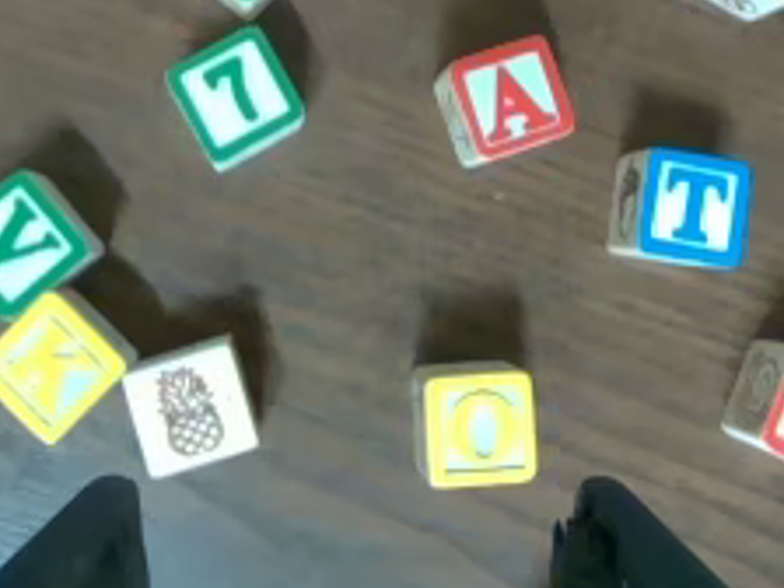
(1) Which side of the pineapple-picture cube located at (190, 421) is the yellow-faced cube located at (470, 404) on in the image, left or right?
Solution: Right
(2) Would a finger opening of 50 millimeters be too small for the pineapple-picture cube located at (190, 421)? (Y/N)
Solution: N
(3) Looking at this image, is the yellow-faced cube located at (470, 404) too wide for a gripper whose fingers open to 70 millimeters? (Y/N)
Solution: N
